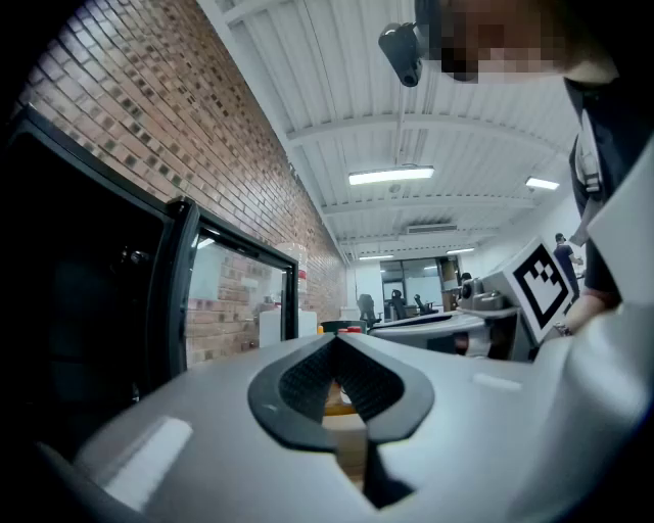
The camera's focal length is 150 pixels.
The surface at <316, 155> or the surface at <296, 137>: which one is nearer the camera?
I'd say the surface at <296, 137>.
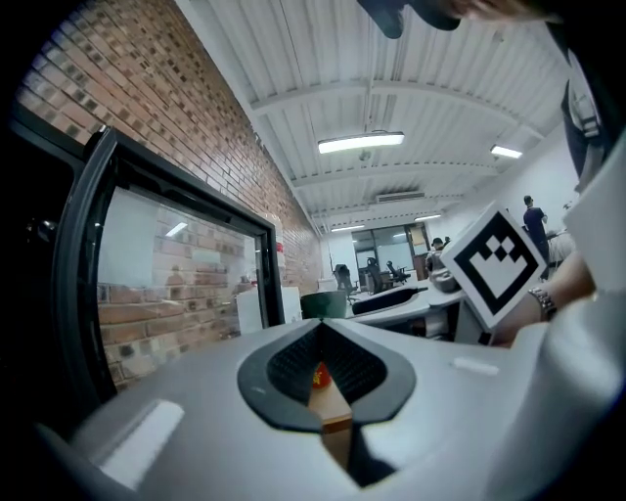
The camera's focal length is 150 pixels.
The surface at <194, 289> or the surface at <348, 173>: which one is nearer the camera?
I'd say the surface at <194, 289>.
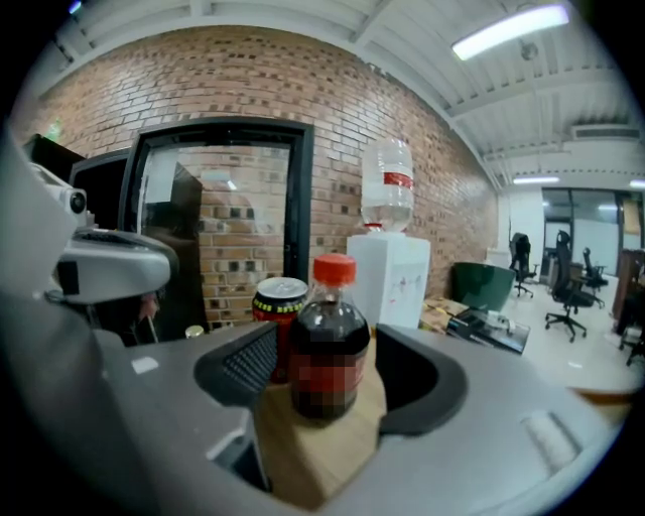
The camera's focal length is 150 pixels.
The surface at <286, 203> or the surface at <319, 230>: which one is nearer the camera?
I'd say the surface at <286, 203>.
